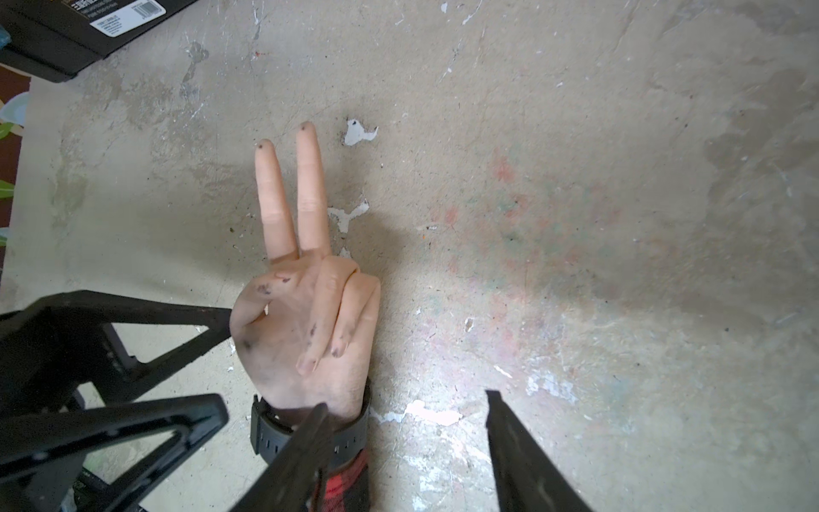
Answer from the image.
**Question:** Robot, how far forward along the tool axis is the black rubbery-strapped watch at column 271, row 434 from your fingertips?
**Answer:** Roughly 0.044 m.

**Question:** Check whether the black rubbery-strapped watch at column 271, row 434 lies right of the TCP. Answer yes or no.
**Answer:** No.

